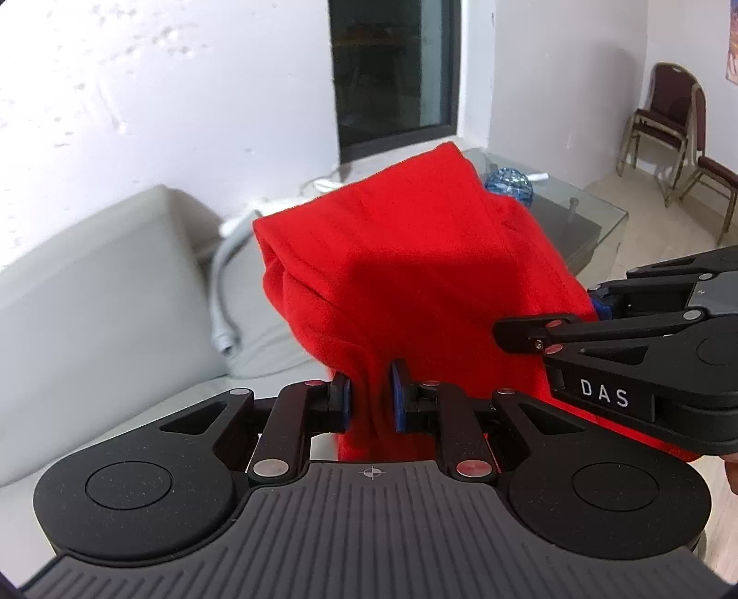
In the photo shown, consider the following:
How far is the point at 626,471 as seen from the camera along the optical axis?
0.170 ft

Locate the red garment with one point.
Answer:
[405,277]

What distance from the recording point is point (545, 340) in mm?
123

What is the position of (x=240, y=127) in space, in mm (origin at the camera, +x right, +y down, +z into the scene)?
(-213, -266, 473)

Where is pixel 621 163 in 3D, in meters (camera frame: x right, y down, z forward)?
(1.851, -0.996, 1.988)

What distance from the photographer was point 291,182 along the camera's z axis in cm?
59.4

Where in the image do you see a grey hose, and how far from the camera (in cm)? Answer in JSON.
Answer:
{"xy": [216, 296], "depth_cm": 44.8}

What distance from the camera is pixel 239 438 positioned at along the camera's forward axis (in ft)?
0.259

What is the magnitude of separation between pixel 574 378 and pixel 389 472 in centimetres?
7.1

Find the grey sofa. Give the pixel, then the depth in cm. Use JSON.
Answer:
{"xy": [106, 295], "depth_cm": 34.5}

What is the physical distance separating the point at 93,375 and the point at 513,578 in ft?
1.678

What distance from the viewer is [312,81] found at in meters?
0.504

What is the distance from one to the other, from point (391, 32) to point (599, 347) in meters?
0.873

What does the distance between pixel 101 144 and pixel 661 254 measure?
6.807 feet

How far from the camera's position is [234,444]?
0.248 ft

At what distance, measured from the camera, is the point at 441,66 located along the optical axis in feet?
2.656

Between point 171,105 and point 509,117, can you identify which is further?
point 509,117

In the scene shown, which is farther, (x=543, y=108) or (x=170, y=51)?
(x=543, y=108)

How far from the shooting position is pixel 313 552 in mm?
41

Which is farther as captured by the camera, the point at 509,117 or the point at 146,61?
the point at 509,117
